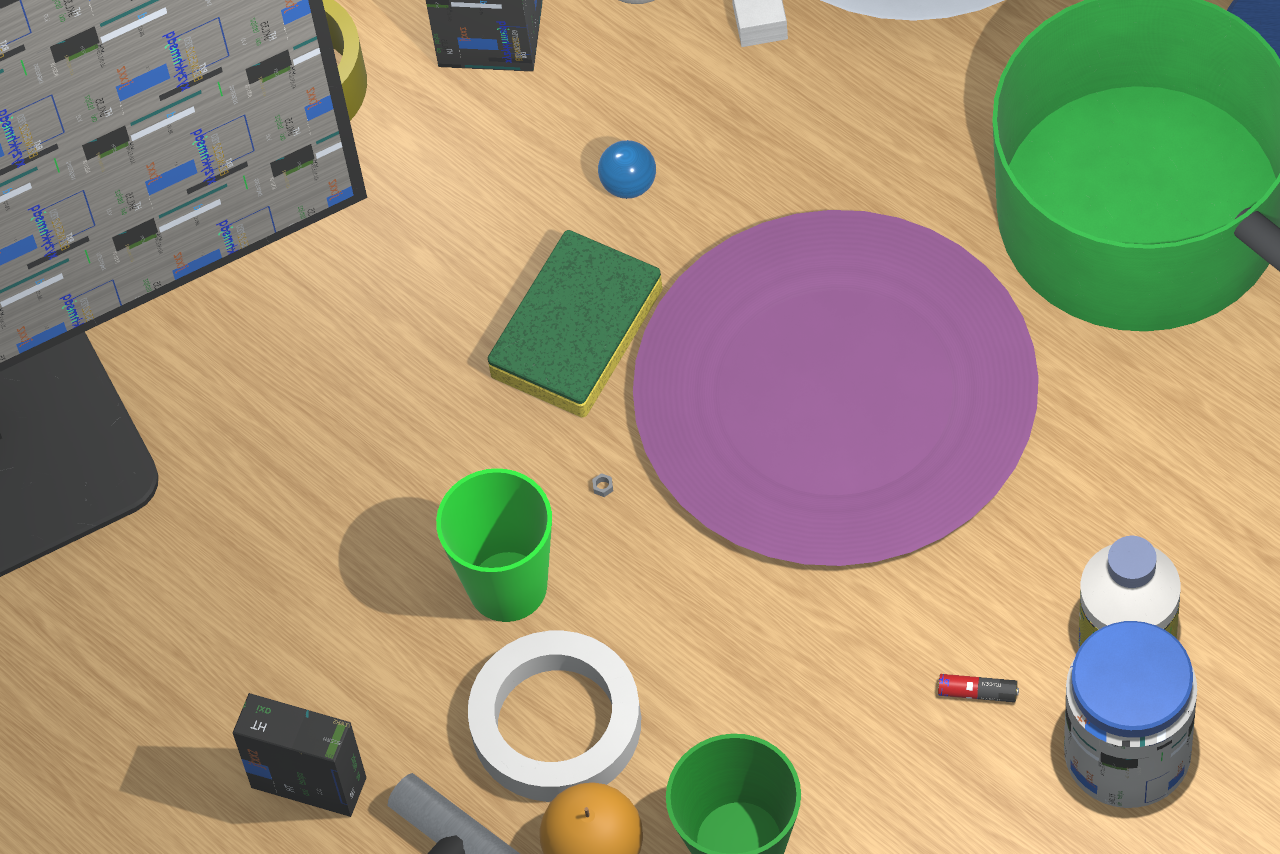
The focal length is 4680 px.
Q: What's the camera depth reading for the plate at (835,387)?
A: Looks like 3.1 m.
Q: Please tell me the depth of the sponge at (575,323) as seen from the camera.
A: The sponge at (575,323) sits about 3.1 m away.
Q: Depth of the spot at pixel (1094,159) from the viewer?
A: It's 3.2 m away.
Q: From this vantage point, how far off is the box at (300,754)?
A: The depth is 2.9 m.
